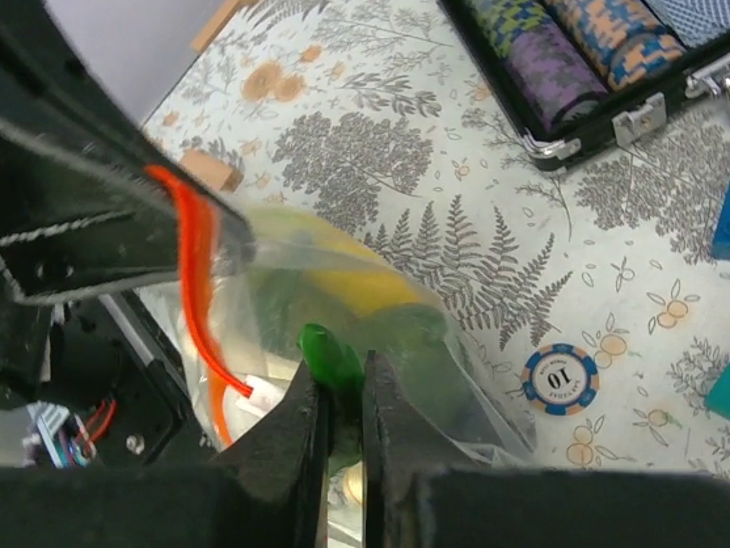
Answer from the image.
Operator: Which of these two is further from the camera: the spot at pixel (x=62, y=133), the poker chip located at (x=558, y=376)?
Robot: the poker chip located at (x=558, y=376)
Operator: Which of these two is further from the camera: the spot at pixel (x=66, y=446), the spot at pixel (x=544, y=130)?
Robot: the spot at pixel (x=66, y=446)
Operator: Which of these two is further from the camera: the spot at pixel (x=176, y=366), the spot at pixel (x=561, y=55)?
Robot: the spot at pixel (x=176, y=366)
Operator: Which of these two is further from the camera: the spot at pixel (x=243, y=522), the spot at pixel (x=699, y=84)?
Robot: the spot at pixel (x=699, y=84)
